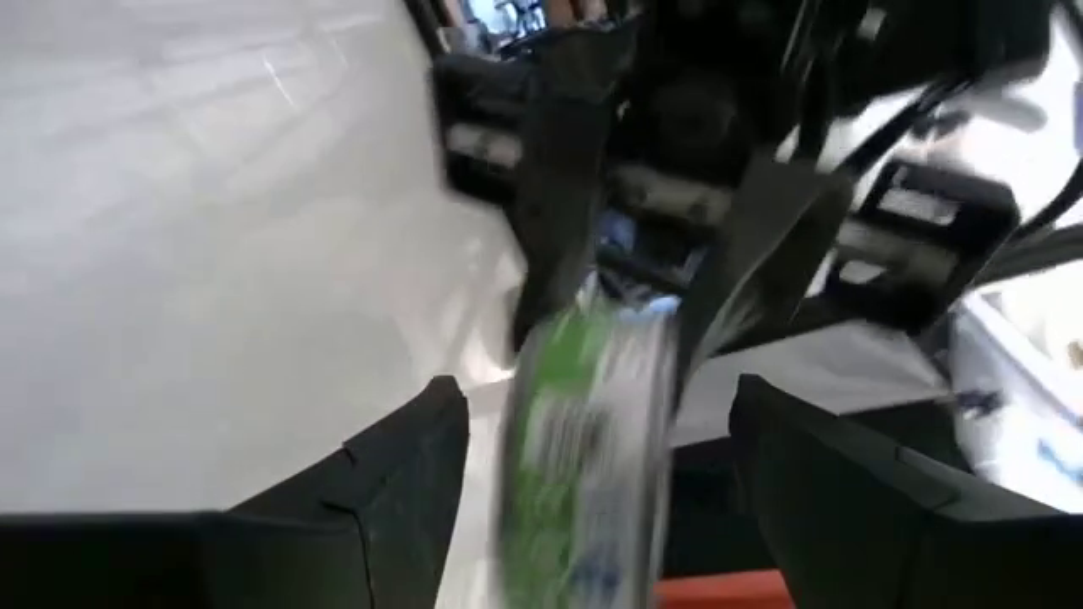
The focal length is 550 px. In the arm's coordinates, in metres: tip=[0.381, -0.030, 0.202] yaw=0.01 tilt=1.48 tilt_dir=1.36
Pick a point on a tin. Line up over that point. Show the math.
Tin: at (582, 449)
Going straight down, the gripper lands at: (596, 404)
Offset right in the picture ≈ 0.005 m (as if seen from straight overhead; perspective puts the point's pixel left of the landing spot)
Offset up in the picture ≈ -0.005 m
Picture right, in the arm's axes = (cos(yaw), sin(yaw)) = (cos(0.01), sin(0.01)) = (1.000, 0.010)
Picture up, in the arm's axes = (-sin(yaw), cos(yaw)) = (-0.010, 1.000)
Move = offset right · picture right + offset up · picture up = 0.005 · (1.000, 0.010) + (-0.005) · (-0.010, 1.000) = (0.005, -0.005) m
New position = tip + move = (0.381, -0.030) + (0.005, -0.005) = (0.386, -0.035) m
Length of the move = √(0.005² + (-0.005)²) = 0.007 m
Lined up before the move (within 0.02 m)? 0.007 < 0.02, so yes
